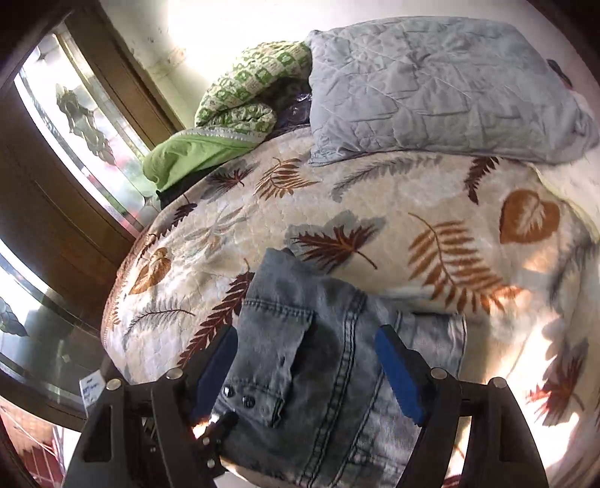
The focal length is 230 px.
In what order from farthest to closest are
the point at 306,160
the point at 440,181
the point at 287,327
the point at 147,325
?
1. the point at 306,160
2. the point at 147,325
3. the point at 440,181
4. the point at 287,327

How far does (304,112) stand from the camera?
0.56 metres

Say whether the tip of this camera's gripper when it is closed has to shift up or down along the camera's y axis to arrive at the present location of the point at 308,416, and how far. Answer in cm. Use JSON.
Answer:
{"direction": "down", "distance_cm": 9.1}

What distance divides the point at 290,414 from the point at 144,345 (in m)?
0.33

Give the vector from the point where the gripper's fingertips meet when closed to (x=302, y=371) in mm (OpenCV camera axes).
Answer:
(-3, 56, 58)

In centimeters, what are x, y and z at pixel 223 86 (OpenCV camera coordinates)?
(-21.7, -47.9, 45.2)

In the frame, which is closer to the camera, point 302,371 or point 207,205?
point 302,371

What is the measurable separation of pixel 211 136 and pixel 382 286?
0.54 meters

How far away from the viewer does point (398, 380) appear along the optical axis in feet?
0.26

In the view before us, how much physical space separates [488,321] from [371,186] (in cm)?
27.6

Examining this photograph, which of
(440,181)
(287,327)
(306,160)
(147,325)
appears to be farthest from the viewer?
(306,160)

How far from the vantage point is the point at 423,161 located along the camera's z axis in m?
0.34

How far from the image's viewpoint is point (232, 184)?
0.54m

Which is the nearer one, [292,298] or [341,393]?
[341,393]

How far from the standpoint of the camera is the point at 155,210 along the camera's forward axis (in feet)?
3.03

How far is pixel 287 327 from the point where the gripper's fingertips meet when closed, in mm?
90

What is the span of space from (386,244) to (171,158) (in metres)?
0.61

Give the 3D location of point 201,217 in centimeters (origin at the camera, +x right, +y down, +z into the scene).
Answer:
(-24.2, -11.1, 49.9)

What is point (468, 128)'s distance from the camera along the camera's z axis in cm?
26.2

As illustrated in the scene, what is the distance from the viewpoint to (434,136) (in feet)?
1.02

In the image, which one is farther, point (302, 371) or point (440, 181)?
point (440, 181)

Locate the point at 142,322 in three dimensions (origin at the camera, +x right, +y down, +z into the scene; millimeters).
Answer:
(-323, 114, 368)

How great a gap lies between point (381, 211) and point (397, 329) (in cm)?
20.2

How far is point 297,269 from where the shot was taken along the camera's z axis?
0.24 metres

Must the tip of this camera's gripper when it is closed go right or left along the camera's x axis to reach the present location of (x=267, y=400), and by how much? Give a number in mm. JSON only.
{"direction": "left", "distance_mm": 33}

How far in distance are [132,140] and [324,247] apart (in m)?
1.06

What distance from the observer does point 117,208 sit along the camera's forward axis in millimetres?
741
